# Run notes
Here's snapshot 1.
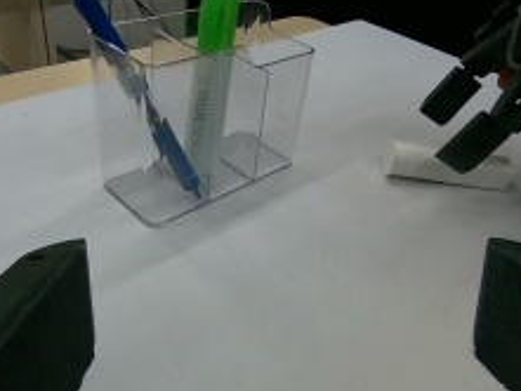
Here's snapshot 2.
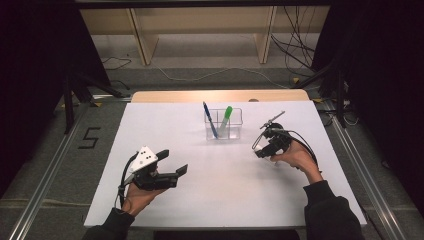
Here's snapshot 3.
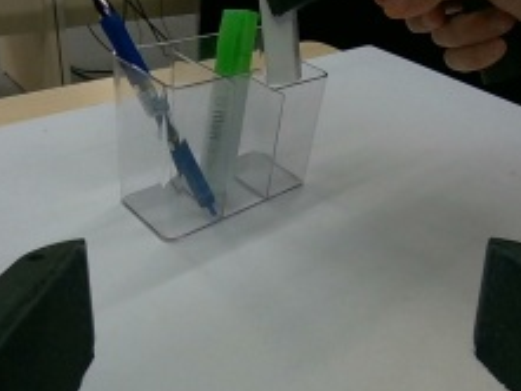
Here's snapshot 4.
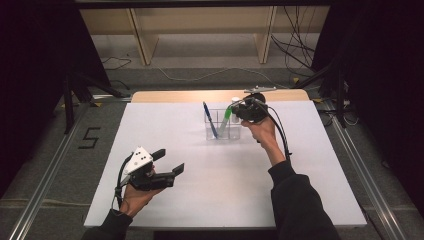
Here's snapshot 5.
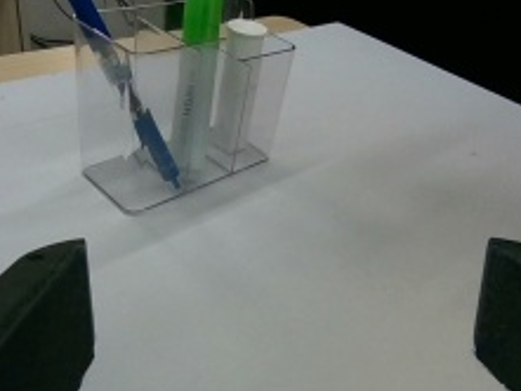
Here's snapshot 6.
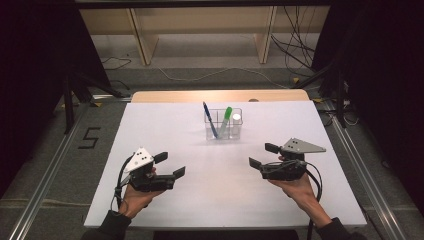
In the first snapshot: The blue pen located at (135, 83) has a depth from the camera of 10.4 inches.
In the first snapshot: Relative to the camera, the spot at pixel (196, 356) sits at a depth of 9.3 inches.
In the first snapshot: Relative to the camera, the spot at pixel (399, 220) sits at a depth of 13.5 inches.
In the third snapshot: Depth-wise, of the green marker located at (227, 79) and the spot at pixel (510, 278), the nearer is the spot at pixel (510, 278).
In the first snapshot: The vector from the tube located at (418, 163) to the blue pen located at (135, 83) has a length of 8.2 inches.
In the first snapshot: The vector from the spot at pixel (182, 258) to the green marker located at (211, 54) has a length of 4.4 inches.
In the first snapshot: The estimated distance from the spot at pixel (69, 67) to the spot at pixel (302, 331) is 15.8 inches.
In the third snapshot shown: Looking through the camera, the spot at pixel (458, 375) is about 10.1 inches away.
